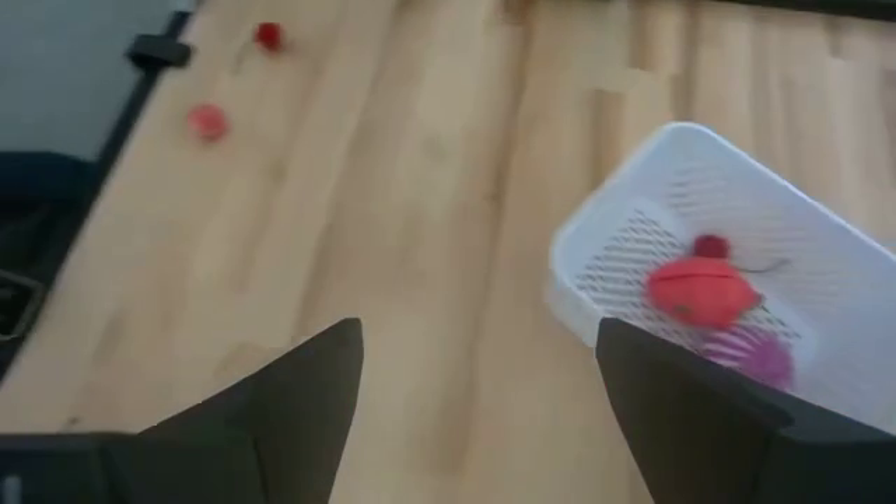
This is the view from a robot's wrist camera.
Input: hey, could you tell me where the toy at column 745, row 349 is compared to the gripper's fingertips? i'd like x, y, z in inches, with the camera's axes being x right, y down, z forward.
Output: (7.0, 1.6, 6.8)
